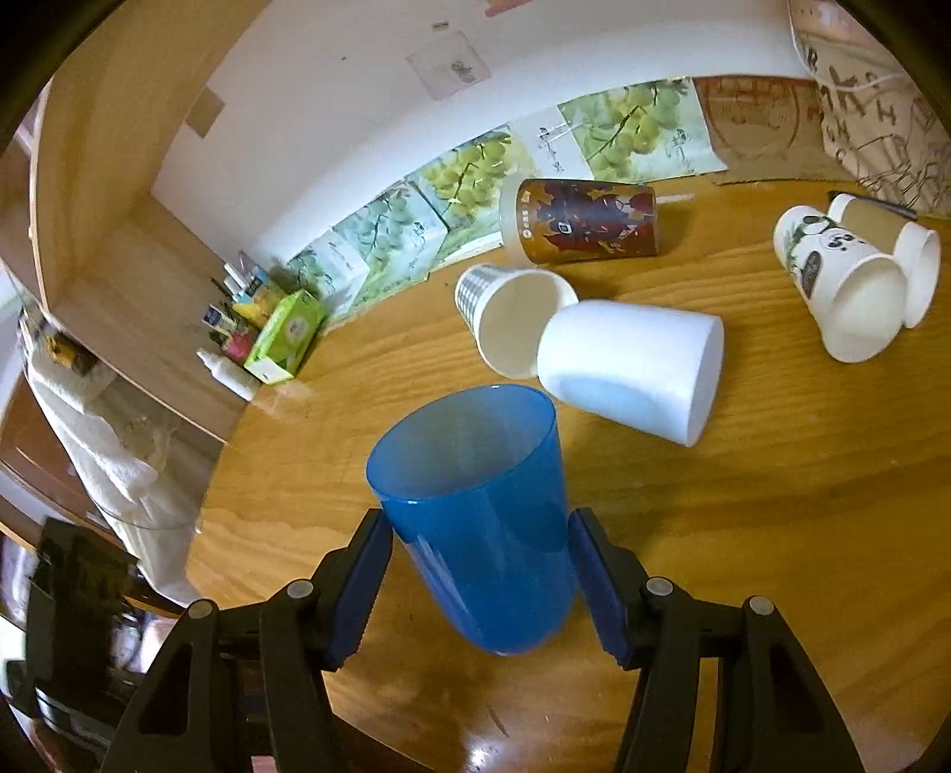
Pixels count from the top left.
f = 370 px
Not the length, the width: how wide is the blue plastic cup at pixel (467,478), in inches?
2.0 inches
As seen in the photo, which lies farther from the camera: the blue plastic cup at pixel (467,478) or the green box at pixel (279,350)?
the green box
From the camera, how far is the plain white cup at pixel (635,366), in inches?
5.8 inches
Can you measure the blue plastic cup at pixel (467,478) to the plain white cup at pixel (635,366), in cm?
9.6 centimetres
